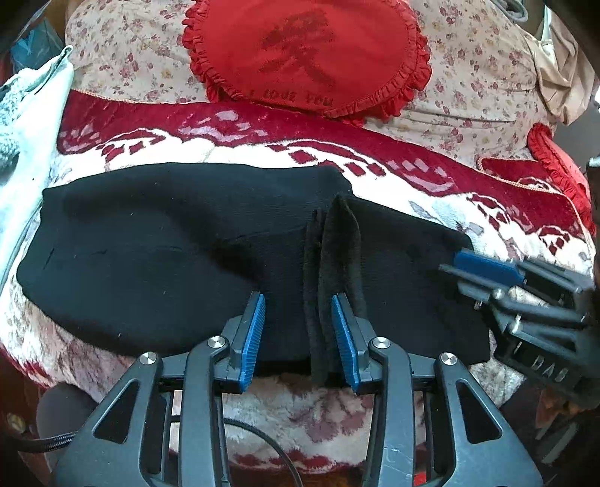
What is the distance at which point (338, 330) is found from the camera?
96mm

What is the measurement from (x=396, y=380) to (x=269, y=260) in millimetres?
98

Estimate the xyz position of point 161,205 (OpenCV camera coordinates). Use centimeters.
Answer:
(-9.5, -2.6, 13.7)

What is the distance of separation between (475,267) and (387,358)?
122 millimetres

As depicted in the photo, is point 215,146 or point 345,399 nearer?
point 345,399

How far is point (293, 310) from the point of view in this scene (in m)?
0.129

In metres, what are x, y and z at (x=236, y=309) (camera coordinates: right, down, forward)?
(-0.035, 0.036, 0.120)

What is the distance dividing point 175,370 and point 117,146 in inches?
11.57

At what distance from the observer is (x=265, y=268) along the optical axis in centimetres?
13.4

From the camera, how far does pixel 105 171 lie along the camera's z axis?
0.600 ft

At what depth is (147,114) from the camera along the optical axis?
25.2cm

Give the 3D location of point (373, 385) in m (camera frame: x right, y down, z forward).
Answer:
(0.025, 0.047, 0.064)

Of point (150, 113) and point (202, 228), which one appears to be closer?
point (202, 228)

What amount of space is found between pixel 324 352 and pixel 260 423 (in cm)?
7.5

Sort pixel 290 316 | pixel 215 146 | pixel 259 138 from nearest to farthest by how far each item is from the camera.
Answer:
pixel 290 316, pixel 215 146, pixel 259 138

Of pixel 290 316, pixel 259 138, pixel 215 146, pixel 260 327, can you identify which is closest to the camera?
pixel 260 327

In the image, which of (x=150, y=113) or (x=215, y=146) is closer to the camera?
(x=215, y=146)

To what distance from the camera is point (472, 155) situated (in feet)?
1.448

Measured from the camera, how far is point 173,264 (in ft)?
0.407

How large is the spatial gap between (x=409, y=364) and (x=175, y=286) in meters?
0.122

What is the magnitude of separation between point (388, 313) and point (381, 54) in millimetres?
369

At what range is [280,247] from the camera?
0.140 meters

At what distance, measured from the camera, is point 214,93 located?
34.0 cm
